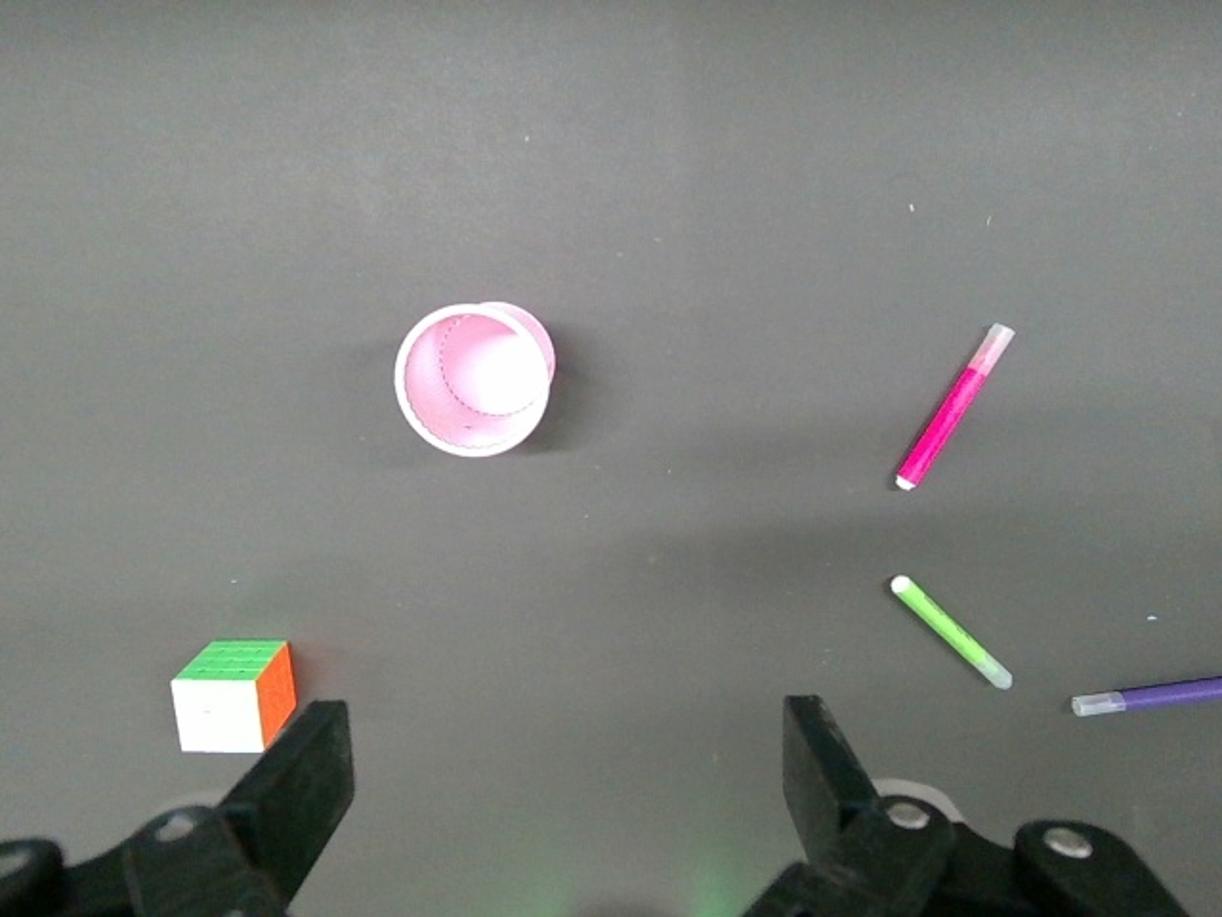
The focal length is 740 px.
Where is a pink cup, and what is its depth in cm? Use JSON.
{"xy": [478, 363], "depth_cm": 52.4}
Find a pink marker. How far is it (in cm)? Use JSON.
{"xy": [936, 438], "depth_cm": 53.6}
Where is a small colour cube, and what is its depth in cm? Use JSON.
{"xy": [235, 696], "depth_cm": 53.4}
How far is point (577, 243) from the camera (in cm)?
50.7
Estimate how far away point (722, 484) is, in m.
0.554
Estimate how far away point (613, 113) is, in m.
0.486
